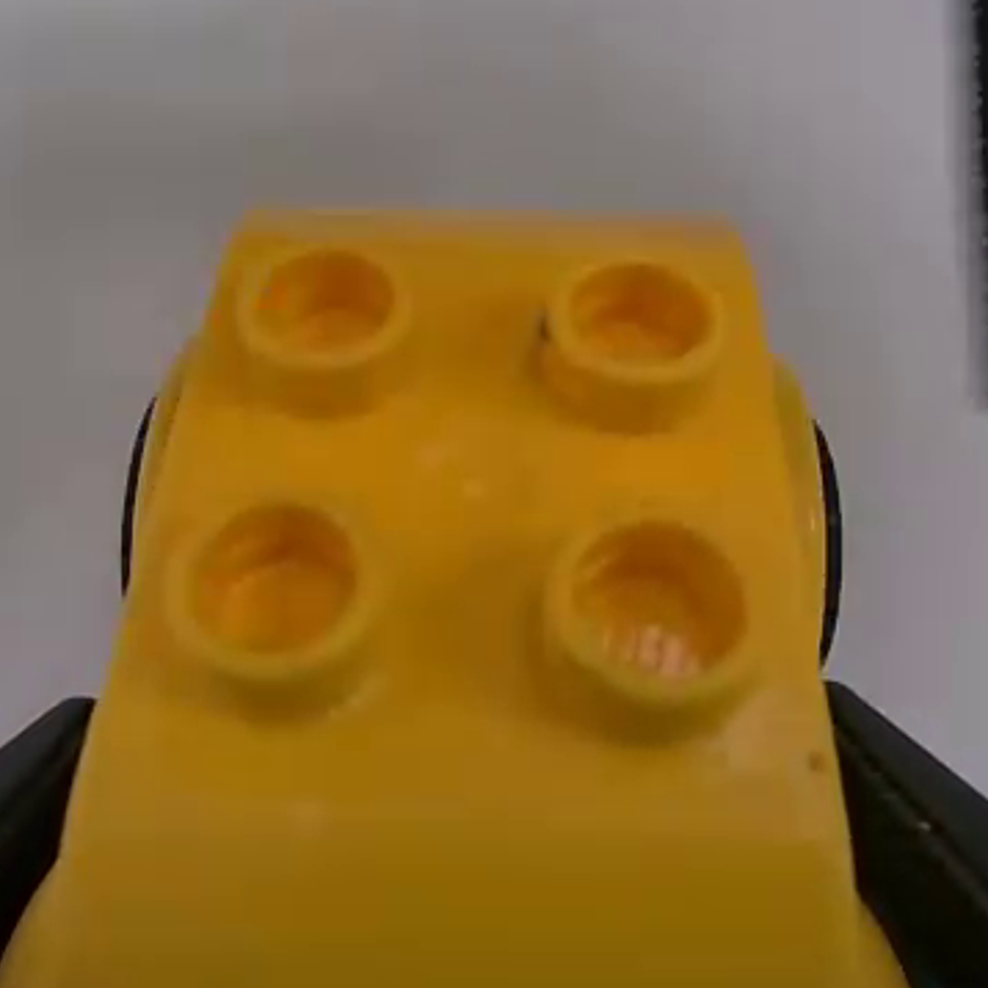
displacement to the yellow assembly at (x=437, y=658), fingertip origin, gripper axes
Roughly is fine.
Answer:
0 inches left, 1 inch up, 1 inch back
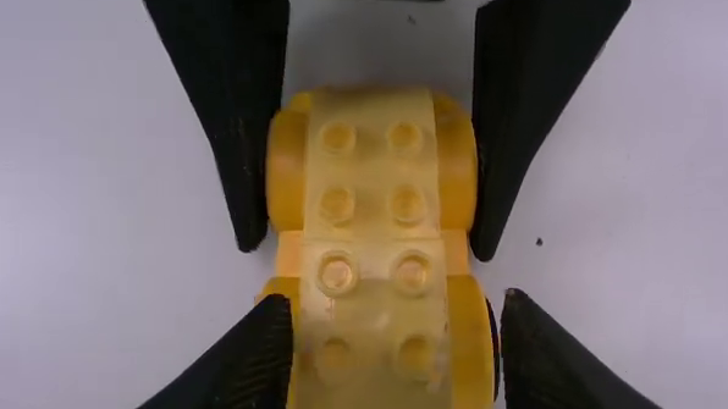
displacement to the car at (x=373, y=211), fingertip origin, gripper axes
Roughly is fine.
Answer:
0 inches left, 0 inches up, 1 inch forward
